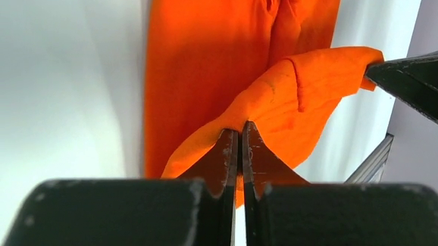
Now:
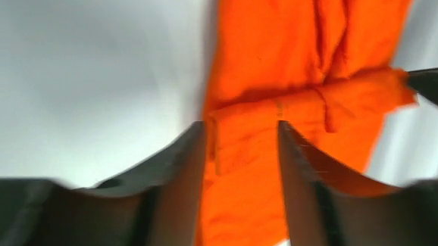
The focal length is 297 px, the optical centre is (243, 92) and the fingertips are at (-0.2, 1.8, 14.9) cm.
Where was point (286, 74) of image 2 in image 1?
[233, 12]
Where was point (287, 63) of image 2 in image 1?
out of view
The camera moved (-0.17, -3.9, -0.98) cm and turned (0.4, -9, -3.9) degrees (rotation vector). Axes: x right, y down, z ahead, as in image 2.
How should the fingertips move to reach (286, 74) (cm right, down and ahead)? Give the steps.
Match in image 1: (233, 12)
Lens distortion: small
Corrected for the turn = (233, 12) rotated by (-0.4, 9, 3.9) degrees = (285, 15)
Shift in y = 15 - 74 = -59 px
Pixels from centre = 15 - 92 = -77 px
Depth = (focal length * move down - pixels from centre * move ahead) / shift = (297 * (-3.9) - (-77) * (-0.98)) / (-59) = (-1158.3 - 75.46) / (-59) = -1233.76 / (-59) = 20.9 cm
Right of the camera = (x - centre x) * depth / focal length = (286 - 243) * 20.9 / 297 = 3.0 cm
Down from the camera = (y - centre y) * depth / focal length = (74 - 92) * 20.9 / 297 = -1.3 cm
From the fingertips = (right, down, depth) - fingertips = (3.0, -1.3, 20.9) - (-0.2, 1.8, 14.9) = (3.2, -3.1, 6.0) cm
Between the fingers? no
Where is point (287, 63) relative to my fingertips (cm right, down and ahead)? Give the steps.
Match in image 1: out of view, so can't triangulate
Estimated depth ≈ 20.3 cm
Right of the camera = (x - centre x) * depth / focal length = (287 - 243) * 20.3 / 297 = 3.0 cm
Down from the camera = (y - centre y) * depth / focal length = (63 - 92) * 20.3 / 297 = -2.0 cm
From the fingertips = (right, down, depth) - fingertips = (3.0, -2.0, 20.3) - (-0.2, 1.8, 14.9) = (3.2, -3.8, 5.4) cm
Between the fingers? no
